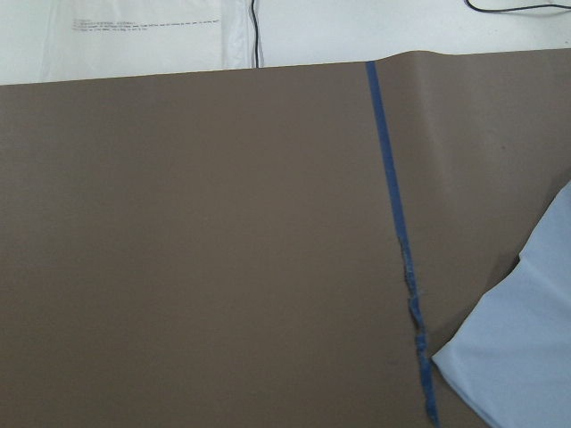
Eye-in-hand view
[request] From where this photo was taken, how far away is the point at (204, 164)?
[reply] About 41.0 cm.
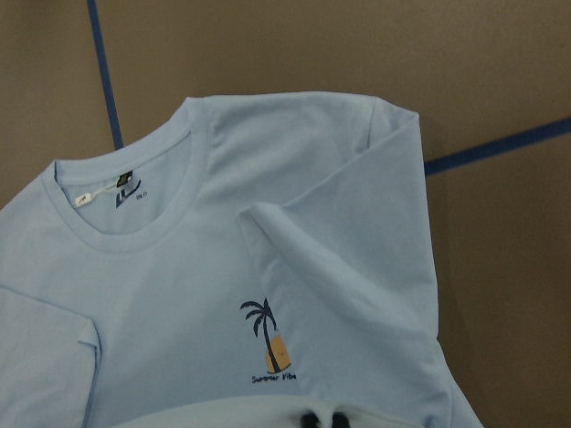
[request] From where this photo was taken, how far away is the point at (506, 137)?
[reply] About 28.5 cm.
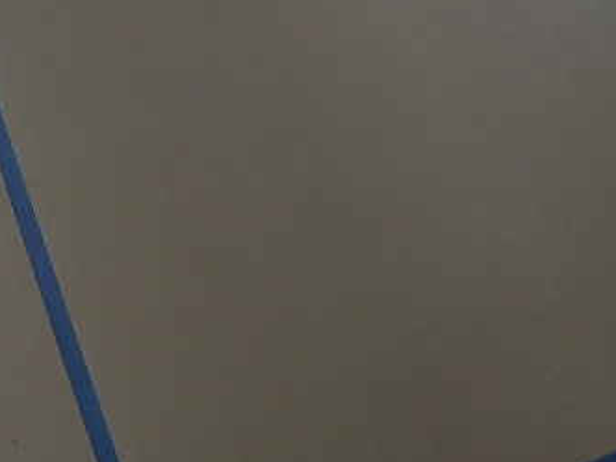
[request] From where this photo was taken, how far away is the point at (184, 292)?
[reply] About 42.8 cm.
